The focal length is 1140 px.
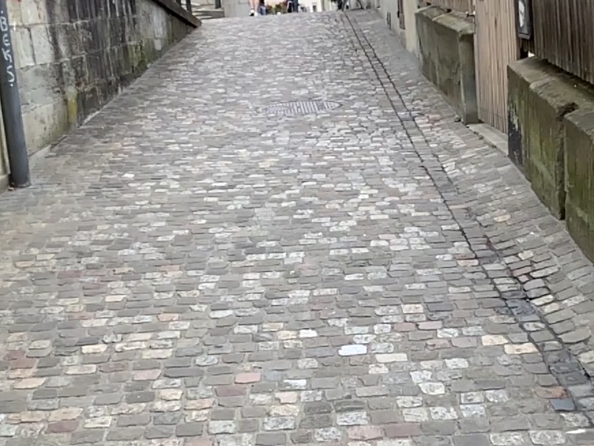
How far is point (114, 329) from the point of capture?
4.51 metres

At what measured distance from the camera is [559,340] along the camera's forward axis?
4.00 m

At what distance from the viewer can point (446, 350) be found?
402 centimetres

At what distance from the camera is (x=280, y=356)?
4.08 meters

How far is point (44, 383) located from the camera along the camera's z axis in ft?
13.1
